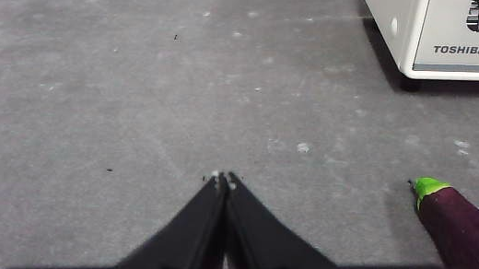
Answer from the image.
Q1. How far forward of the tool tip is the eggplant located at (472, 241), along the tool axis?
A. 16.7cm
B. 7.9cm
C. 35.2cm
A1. B.

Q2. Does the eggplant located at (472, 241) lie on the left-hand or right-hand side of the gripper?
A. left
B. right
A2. B.

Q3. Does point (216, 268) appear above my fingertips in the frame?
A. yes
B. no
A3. B.

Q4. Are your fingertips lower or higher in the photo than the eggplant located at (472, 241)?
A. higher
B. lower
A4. A.

